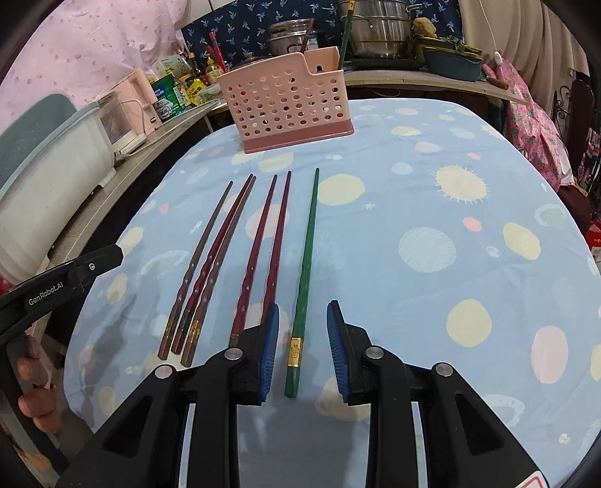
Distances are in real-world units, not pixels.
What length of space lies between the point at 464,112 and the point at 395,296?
469mm

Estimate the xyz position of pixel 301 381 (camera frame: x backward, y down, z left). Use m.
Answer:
(-0.131, 0.081, 0.000)

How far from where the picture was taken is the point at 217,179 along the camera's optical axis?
326 millimetres

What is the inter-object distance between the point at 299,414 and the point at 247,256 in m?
0.141

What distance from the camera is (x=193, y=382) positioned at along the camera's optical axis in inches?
2.64

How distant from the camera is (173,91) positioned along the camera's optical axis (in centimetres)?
63.8

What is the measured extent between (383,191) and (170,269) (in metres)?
0.241

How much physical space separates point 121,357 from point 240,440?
155 millimetres

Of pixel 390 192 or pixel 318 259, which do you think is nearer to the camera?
pixel 318 259

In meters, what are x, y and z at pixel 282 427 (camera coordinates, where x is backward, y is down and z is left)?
(-0.113, 0.107, 0.012)

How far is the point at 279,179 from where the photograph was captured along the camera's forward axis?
0.914ft

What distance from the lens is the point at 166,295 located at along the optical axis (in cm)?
20.4

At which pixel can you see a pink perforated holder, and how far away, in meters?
(289, 109), 0.298 meters

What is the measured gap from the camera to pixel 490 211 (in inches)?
6.72

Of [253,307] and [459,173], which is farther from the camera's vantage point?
[459,173]

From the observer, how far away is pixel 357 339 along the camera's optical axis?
0.288 ft

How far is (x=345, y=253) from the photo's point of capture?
0.609 feet

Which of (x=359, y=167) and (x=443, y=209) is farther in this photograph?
(x=359, y=167)
